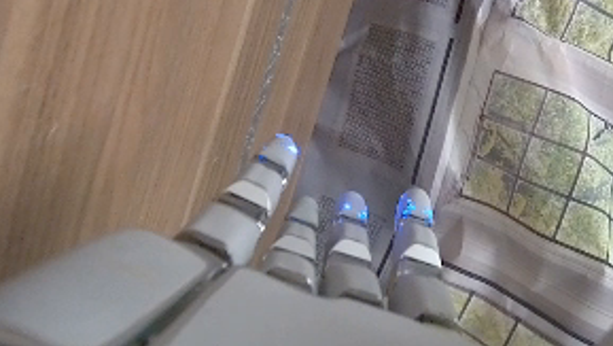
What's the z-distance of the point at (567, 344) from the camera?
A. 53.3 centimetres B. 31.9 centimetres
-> A. 53.3 centimetres
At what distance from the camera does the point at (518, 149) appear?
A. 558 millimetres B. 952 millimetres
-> A. 558 millimetres
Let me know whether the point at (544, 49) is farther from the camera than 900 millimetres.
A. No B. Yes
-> A. No
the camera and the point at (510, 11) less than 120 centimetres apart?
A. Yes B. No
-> A. Yes
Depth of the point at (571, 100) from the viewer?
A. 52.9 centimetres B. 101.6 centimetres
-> A. 52.9 centimetres
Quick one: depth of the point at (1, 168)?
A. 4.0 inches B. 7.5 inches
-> B. 7.5 inches
